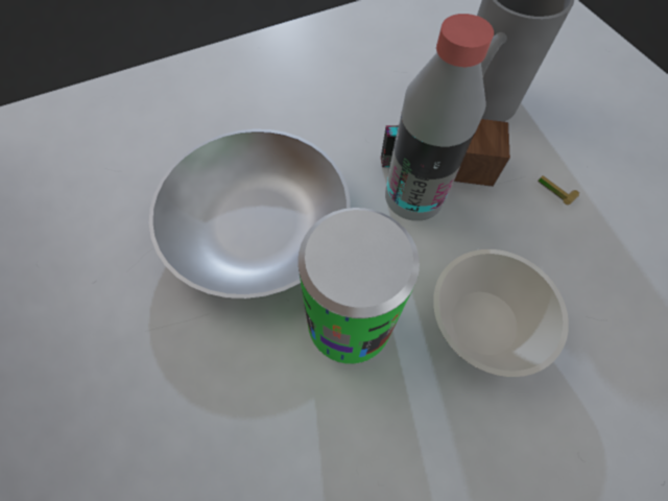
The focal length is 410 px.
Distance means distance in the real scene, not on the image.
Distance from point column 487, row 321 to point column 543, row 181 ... 15.5 centimetres
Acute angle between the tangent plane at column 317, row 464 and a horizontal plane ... 0 deg
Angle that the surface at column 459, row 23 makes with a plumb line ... 90 deg
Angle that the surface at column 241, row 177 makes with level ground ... 25 deg
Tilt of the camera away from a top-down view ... 27 deg
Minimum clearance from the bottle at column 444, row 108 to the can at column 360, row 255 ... 7.7 centimetres
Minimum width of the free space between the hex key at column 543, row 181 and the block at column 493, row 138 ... 4.1 centimetres
